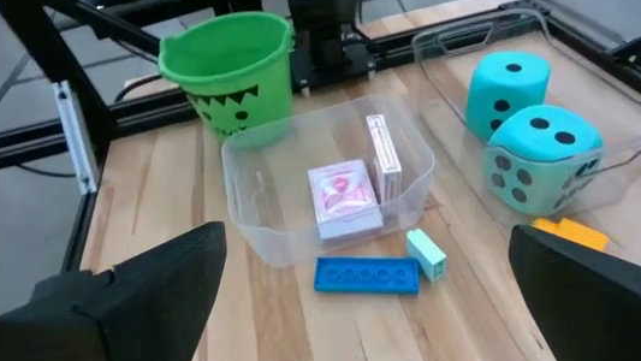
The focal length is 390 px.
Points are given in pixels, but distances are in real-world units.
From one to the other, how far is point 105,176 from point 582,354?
1.933 ft

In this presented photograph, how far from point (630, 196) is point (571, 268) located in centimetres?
41.7

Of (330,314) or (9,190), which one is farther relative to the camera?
(9,190)

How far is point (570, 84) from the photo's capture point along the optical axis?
53.7 cm

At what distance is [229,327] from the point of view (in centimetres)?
36.8

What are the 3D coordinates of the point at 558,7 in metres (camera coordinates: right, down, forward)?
(1.587, -1.149, 2.507)

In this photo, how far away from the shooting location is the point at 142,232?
0.466 metres

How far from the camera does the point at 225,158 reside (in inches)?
16.20

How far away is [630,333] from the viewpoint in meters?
0.068

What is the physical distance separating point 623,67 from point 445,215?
358 mm

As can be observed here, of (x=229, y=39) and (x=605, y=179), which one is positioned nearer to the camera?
(x=605, y=179)

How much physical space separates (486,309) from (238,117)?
341 mm

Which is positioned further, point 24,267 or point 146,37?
point 24,267

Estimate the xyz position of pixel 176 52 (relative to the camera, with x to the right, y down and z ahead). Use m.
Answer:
(-0.185, -0.164, 0.501)

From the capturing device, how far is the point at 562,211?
1.244ft

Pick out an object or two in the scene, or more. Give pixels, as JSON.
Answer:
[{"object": "green plastic cup", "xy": [231, 69]}]

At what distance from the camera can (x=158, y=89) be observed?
68.0 cm

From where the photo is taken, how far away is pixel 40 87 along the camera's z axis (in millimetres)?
2569
